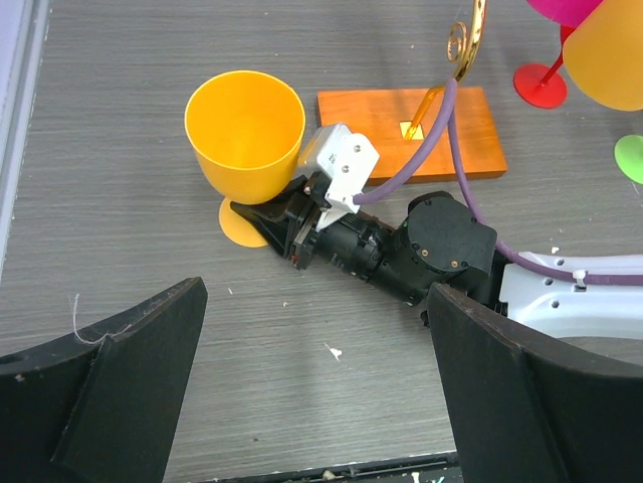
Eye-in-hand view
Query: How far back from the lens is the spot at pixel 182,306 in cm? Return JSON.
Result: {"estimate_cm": 12.6}
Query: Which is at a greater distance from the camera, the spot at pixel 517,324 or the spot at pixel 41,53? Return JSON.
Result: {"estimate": "spot at pixel 41,53"}
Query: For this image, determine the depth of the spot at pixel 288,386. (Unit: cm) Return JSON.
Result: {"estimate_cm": 37.4}
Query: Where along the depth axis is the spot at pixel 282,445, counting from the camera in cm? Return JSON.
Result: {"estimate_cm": 35.7}
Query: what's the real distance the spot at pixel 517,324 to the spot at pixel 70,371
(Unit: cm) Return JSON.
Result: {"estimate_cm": 10.1}
